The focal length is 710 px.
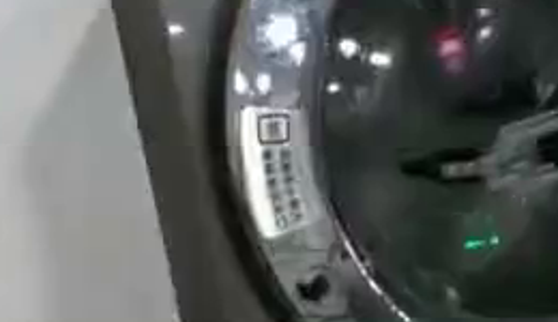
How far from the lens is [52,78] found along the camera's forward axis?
1342 millimetres

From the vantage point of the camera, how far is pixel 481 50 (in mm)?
629

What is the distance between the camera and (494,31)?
62.9 cm

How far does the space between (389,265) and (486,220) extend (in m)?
0.10

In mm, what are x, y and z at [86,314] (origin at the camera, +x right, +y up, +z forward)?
(-381, -303, 1347)

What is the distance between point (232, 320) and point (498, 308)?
8.95 inches

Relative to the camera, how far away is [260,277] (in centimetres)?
59.2

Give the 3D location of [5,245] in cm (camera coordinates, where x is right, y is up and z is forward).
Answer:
(-54.0, -16.5, 132.8)

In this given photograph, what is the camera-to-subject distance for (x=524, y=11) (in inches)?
24.78

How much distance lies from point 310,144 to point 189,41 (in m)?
0.13

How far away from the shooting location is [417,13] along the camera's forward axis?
0.62 metres

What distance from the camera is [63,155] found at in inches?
52.88

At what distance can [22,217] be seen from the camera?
1333mm

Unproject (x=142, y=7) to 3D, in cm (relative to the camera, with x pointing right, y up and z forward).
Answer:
(-11.6, 12.8, 60.1)

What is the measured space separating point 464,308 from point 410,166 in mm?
128

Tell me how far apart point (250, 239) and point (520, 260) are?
0.24m

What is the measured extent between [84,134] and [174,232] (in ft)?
2.59

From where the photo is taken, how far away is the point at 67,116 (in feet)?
4.41
